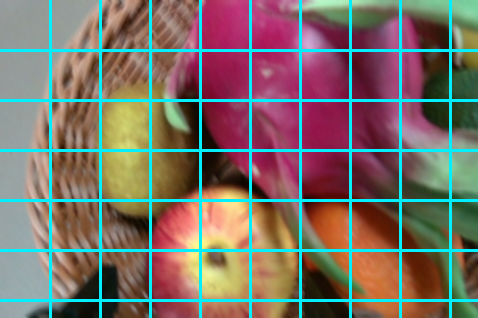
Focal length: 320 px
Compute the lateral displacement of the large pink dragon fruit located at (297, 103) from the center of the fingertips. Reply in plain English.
It comes to 1.3 inches right.
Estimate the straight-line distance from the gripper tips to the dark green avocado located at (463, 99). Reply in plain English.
Around 5.9 inches to the dark green avocado located at (463, 99).
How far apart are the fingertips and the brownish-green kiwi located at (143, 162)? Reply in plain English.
roughly 2.9 inches
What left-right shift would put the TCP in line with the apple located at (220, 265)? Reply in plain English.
Around 0.2 inches right.
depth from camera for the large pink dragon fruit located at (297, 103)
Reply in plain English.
Approximately 4.4 inches.
